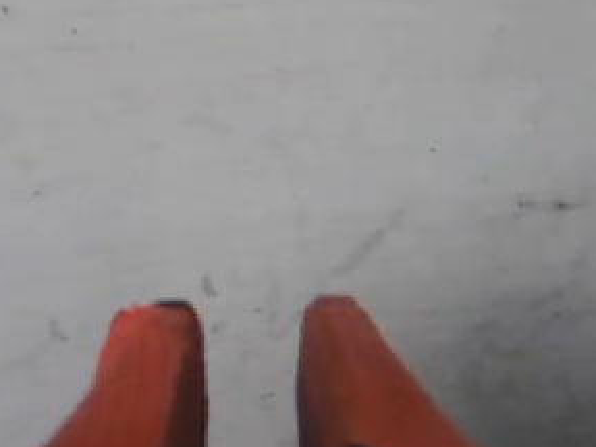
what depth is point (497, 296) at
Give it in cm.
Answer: 19.3 centimeters
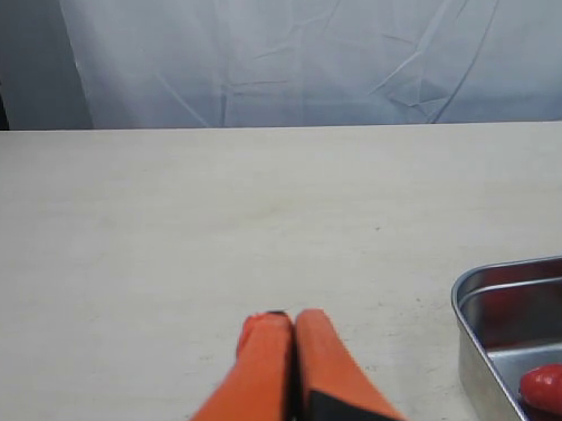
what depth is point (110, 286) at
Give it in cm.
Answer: 43.2 centimeters
